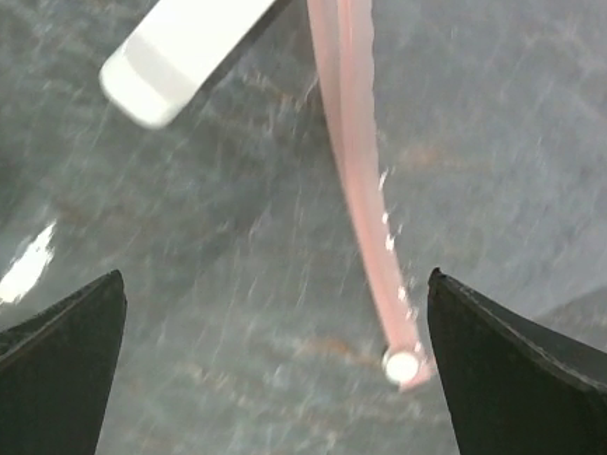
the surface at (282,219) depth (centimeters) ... 23.9
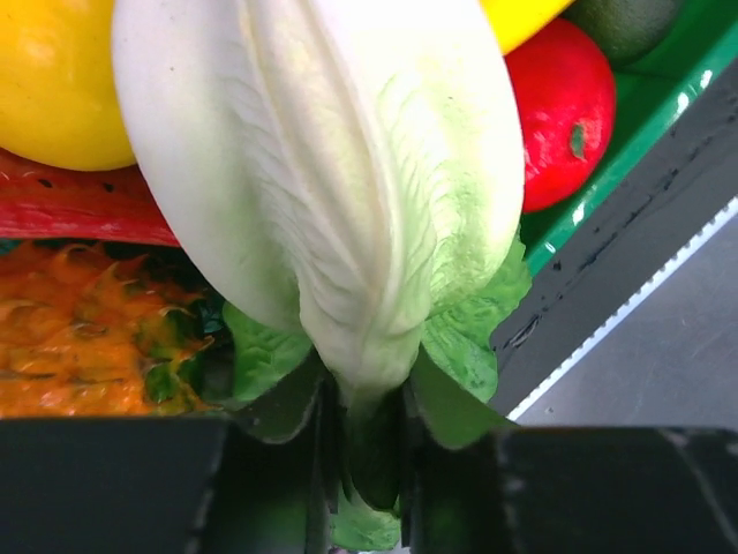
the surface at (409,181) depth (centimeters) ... 8.6
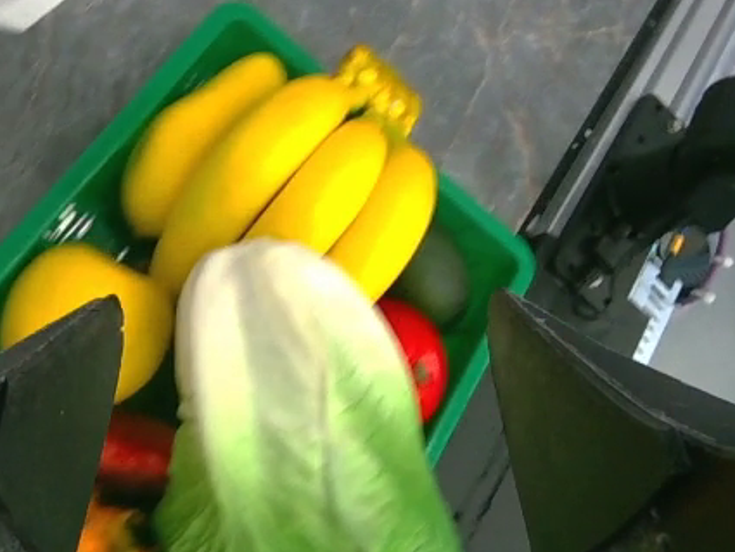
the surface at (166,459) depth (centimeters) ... 31.2
